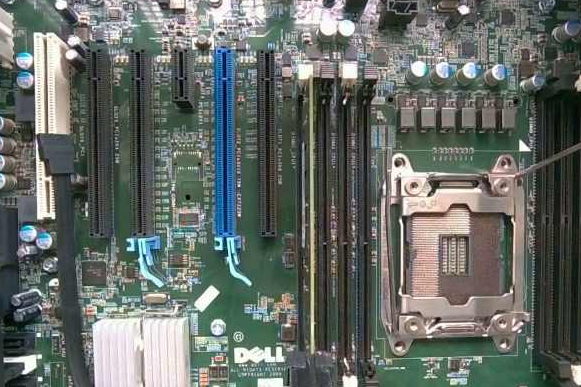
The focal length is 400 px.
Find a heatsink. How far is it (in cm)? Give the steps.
Pixel: (142, 354)
Opposite edges: (94, 364), (189, 361)
Span in the image = sqrt((189 - 94)^2 + (364 - 361)^2) = 95 px
Physical span: about 4.4 cm
Depth = focal length * physical span / span in the image = 400 * 4.4 / 95 = 18.5 cm
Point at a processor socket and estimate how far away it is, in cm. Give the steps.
Pixel: (457, 233)
Opposite edges: (452, 174), (455, 336)
Span in the image = sqrt((455 - 452)^2 + (336 - 174)^2) = 162 px
Physical span: about 8.3 cm
Depth = focal length * physical span / span in the image = 400 * 8.3 / 162 = 20.5 cm
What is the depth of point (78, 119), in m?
0.194
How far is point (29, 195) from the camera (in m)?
0.193
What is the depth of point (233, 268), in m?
0.185
